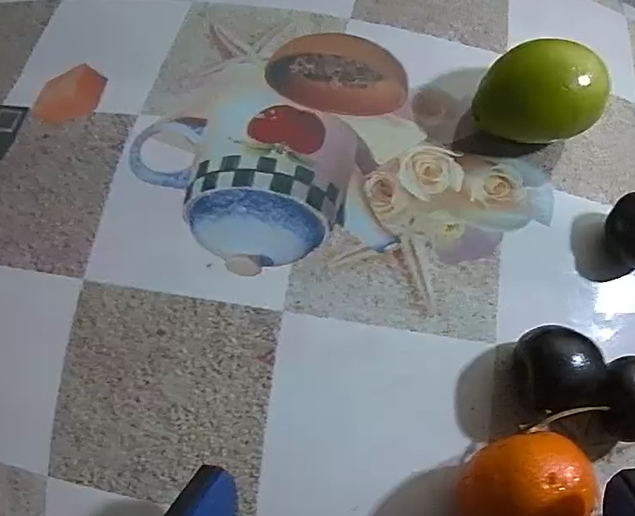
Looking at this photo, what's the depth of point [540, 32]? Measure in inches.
8in.
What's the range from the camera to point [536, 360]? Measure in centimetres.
13cm.
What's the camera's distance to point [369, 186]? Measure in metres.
0.17m.
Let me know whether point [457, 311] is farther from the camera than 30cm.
No.
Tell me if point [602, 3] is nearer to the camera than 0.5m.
Yes.
